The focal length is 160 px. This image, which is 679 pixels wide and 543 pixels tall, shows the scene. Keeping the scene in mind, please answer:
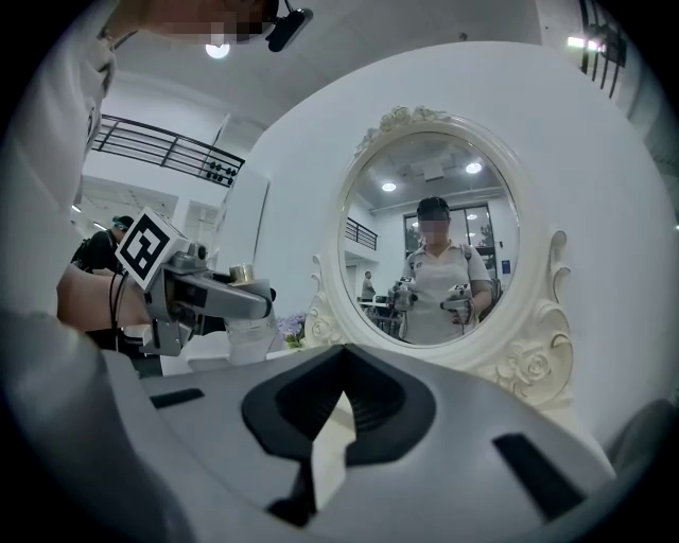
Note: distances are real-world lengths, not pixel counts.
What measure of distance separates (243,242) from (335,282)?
95.4cm

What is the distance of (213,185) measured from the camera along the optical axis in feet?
8.67

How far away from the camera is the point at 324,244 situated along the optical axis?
42.7cm

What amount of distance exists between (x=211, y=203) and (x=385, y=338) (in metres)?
3.94

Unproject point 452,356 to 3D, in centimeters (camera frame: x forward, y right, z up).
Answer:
(18.2, 15.6, -12.2)

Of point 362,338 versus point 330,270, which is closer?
point 362,338

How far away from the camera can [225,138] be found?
2877 mm

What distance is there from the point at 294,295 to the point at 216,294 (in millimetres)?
336

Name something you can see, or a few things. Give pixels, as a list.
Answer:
- jar (249, 325)

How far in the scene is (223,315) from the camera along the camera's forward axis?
0.473ft

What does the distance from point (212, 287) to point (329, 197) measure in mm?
391

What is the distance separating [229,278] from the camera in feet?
0.69

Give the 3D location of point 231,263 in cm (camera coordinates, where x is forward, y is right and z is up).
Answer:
(95.2, -73.3, 4.2)

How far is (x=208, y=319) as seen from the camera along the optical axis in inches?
6.92

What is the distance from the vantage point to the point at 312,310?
393mm

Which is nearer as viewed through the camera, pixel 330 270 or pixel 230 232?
pixel 330 270

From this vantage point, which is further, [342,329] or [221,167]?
[221,167]

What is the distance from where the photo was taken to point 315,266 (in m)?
0.42
